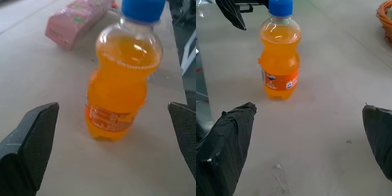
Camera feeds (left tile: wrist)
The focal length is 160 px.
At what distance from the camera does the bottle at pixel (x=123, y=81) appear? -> The depth is 12.8 centimeters.
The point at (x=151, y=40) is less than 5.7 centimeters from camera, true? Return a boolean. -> False
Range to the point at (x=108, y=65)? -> The point at (x=108, y=65) sits about 12.3 centimeters away.
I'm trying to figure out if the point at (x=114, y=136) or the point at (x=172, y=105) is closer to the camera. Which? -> the point at (x=172, y=105)
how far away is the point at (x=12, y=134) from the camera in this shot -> About 6.3 centimeters from the camera.
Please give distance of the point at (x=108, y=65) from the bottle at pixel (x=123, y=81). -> Roughly 1.8 centimeters in a straight line.
